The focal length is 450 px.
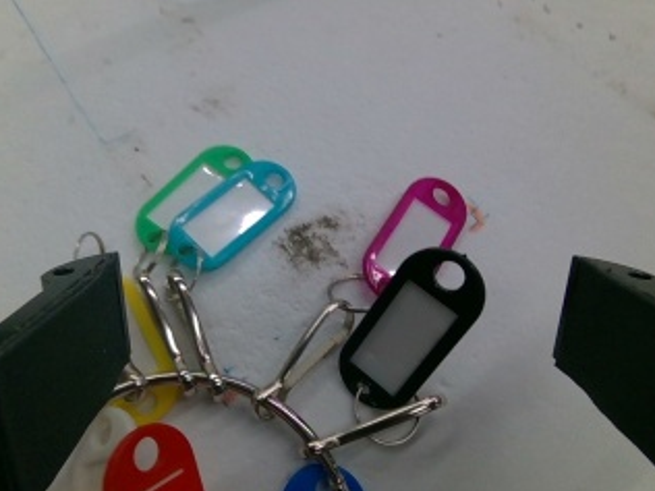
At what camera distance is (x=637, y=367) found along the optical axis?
0.258ft

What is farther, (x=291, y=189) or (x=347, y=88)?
(x=347, y=88)

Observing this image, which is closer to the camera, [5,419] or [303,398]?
[5,419]

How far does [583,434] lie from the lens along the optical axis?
0.404 feet

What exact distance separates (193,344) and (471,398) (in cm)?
7.7

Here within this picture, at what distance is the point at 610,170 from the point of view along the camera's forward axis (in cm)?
16.7

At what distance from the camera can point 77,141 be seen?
0.532 ft

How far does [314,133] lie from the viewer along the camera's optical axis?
6.66 inches

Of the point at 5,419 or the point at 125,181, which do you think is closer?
the point at 5,419

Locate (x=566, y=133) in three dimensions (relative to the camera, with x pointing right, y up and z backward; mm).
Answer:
(90, 42, -175)

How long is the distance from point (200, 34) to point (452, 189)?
0.13 m

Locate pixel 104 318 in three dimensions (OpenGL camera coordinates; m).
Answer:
(-0.042, -0.014, -0.082)

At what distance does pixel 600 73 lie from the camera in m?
0.19

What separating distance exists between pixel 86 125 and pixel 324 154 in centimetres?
9.2

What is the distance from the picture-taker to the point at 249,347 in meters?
0.13

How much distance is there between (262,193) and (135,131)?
59mm

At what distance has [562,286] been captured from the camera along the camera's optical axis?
5.67 inches
